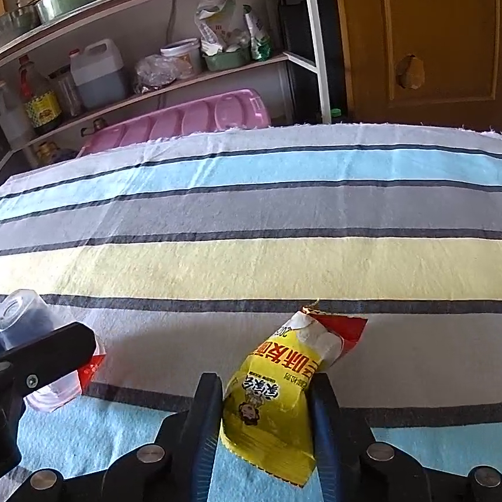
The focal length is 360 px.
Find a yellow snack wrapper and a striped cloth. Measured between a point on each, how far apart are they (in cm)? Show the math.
Yellow snack wrapper: pixel (264, 421), depth ≈ 10.4 cm
Striped cloth: pixel (495, 352), depth ≈ 12.8 cm
Difference across the image ≈ 9.9 cm
Depth difference = 12.8 - 10.4 = 2.4 cm
Distance = sqrt(difference across the image^2 + depth difference^2) = sqrt(9.9^2 + 2.4^2) = 10.2 cm
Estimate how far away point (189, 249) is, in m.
0.204
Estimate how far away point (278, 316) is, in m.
0.161
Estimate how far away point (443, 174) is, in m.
0.214
